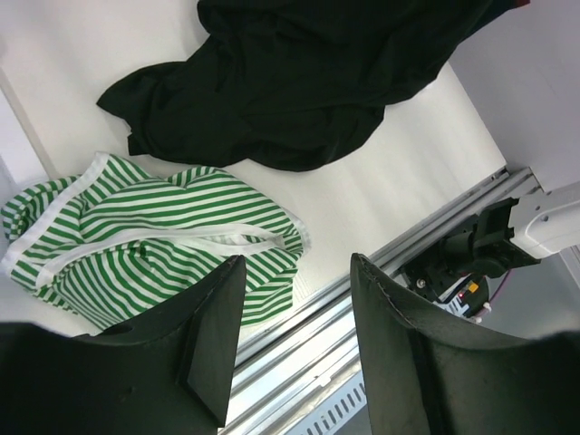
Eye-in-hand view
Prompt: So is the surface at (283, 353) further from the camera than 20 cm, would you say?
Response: yes

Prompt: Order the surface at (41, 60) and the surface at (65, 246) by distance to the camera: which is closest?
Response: The surface at (65, 246).

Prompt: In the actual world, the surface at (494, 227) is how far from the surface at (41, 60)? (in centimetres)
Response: About 58.2 cm apart.

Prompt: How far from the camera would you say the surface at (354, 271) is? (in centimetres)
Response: I'd estimate 13.7 cm.

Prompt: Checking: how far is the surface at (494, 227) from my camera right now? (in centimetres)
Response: It's about 44.3 cm away.

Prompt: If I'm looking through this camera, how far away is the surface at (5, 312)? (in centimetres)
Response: Somewhere near 33.9 cm.

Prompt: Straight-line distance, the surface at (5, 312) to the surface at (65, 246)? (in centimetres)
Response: It comes to 11.5 cm.

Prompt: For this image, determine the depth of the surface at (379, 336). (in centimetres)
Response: Maybe 9.6 cm.

